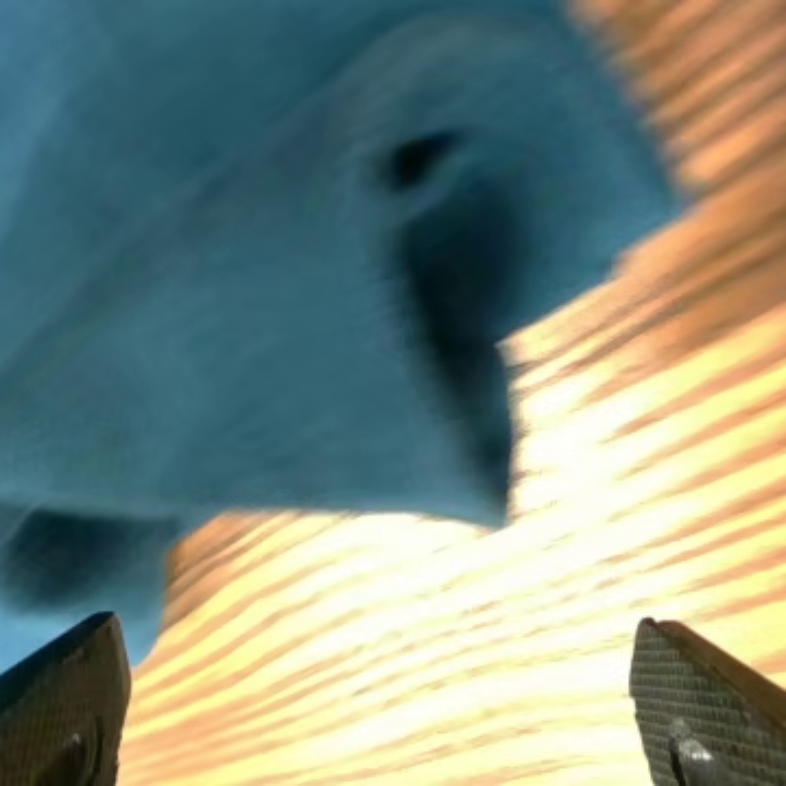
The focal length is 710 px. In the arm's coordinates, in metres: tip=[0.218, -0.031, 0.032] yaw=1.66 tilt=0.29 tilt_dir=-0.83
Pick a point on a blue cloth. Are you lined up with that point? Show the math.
Blue cloth: pixel (136, 243)
Spot straight below the gripper: (452, 444)
Error right in the image ≈ -0.054 m
Error up in the image ≈ 0.035 m
Image right, in the arm's axes = (cos(yaw), sin(yaw)) = (cos(1.66), sin(1.66)) = (-0.089, 0.996)
Image up, in the arm's axes = (-sin(yaw), cos(yaw)) = (-0.996, -0.089)
Move = error right × image right + error up × image up = -0.054 × (-0.089, 0.996) + 0.035 × (-0.996, -0.089) = (-0.030, -0.057) m
Goal = tip + move = (0.218, -0.031) + (-0.030, -0.057) = (0.188, -0.088) m
Distance to move = √((-0.030)² + (-0.057)²) = 0.064 m
Lined up (within 0.02 m)? 0.064 ≥ 0.02, so no
